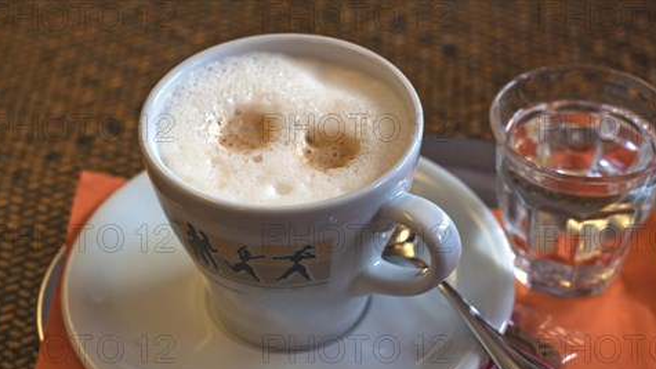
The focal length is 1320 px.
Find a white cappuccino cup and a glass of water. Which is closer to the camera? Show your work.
White cappuccino cup: at (292, 181), depth ≈ 42.2 cm
Glass of water: at (579, 170), depth ≈ 51.6 cm
Depths: 42.2 < 51.6
Answer: white cappuccino cup
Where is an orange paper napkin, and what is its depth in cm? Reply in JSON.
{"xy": [587, 332], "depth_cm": 47.4}
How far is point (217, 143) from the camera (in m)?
0.43
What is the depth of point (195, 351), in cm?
45.0
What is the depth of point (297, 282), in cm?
42.7
